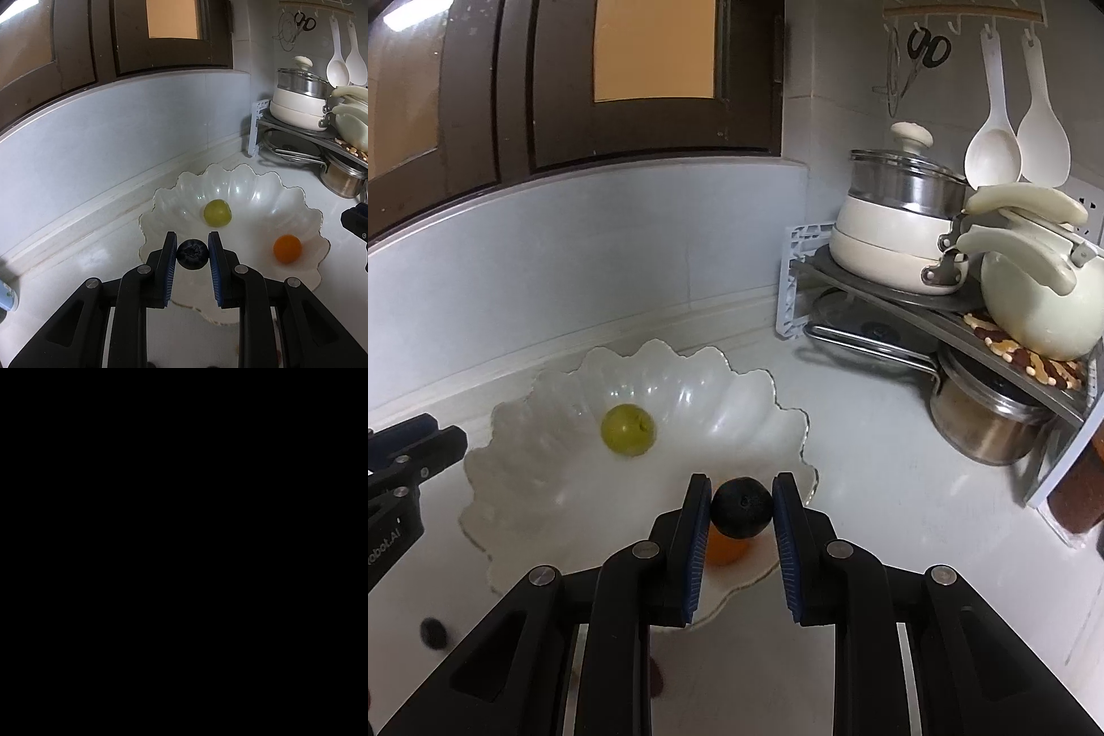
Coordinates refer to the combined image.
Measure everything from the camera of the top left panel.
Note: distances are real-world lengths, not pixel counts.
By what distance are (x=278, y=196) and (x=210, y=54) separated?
406 mm

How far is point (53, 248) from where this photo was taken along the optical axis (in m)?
0.265

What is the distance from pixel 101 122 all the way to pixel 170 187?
213 millimetres

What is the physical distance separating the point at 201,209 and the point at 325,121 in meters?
0.373

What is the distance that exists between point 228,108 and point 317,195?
0.324 meters

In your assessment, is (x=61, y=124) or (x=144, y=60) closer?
(x=61, y=124)

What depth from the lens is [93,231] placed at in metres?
0.317

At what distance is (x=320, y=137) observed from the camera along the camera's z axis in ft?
1.013

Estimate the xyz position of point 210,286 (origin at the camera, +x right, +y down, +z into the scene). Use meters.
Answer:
(0.035, 0.142, 0.211)

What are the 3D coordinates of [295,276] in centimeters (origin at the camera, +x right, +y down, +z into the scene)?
(15.4, 12.7, 18.1)

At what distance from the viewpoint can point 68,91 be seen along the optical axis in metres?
0.239

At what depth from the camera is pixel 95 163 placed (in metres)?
0.282

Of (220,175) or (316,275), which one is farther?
(220,175)

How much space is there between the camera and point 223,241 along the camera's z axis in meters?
0.271

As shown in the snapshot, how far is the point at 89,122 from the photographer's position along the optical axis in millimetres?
242

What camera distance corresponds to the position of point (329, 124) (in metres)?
0.304

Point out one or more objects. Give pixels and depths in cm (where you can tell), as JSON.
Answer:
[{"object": "white scalloped glass bowl", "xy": [302, 207]}, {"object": "dark blueberry", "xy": [193, 254], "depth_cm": 10.9}, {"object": "small orange fruit", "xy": [287, 248], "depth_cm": 20.6}, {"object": "green grape", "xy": [217, 213], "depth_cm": 27.4}]

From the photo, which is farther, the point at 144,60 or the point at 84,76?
the point at 144,60
